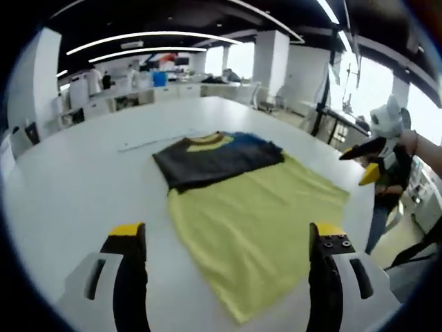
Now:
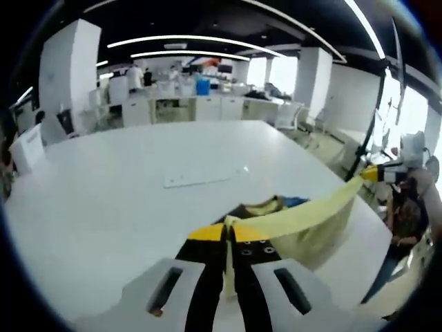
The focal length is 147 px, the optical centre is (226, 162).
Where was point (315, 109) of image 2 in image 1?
[274, 88]
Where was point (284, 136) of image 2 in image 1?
[239, 104]
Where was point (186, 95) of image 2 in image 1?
[144, 88]
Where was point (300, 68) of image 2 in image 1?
[257, 52]
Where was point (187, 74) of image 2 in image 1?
[144, 71]
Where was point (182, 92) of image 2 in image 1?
[139, 86]
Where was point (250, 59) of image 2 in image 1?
[207, 50]
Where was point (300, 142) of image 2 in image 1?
hidden
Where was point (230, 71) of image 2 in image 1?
[187, 63]
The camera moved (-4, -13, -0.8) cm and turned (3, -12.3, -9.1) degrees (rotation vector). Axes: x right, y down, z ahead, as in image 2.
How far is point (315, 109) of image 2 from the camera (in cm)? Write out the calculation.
Match in image 1: (274, 88)
Lens distortion: too large to triangulate
Depth by eye ≈ 350.0 cm
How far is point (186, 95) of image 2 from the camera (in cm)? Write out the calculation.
Match in image 1: (144, 88)
Lens distortion: too large to triangulate
Depth by eye ≈ 204.8 cm
